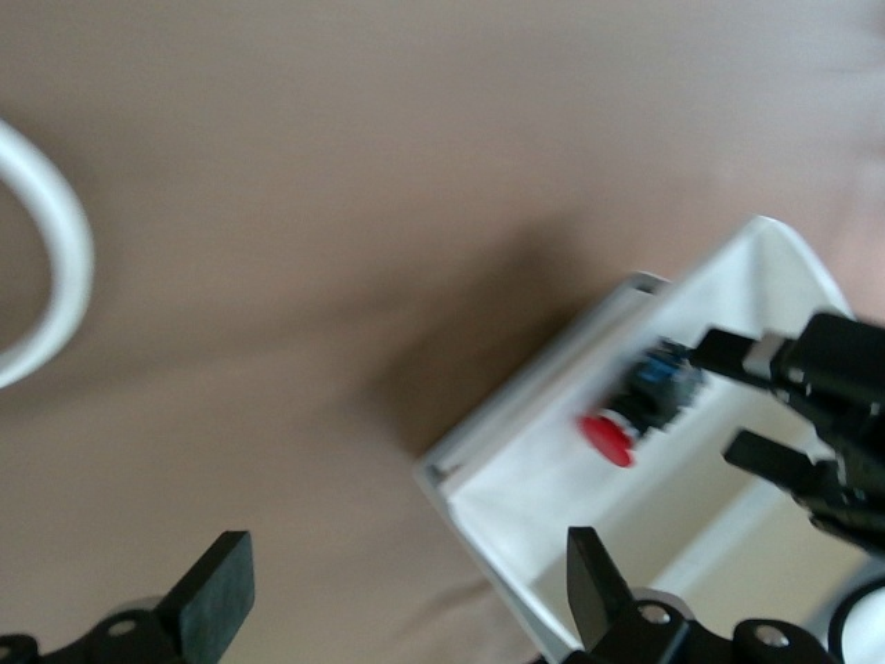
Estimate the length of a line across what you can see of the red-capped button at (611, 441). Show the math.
Real size ~ 3.6 cm
Opposite edges: (587, 417), (633, 463)
Apparent size = sqrt((633 - 587)**2 + (463 - 417)**2) = 65 px
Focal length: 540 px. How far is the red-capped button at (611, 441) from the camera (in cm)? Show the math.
Distance = focal length * real size / apparent size = 540 * 3.6 / 65 = 29.9 cm
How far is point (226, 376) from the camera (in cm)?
36.3
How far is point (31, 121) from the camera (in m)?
0.256
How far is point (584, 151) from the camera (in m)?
0.420
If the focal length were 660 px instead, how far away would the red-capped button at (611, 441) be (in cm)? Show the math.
Distance = focal length * real size / apparent size = 660 * 3.6 / 65 = 36.6 cm
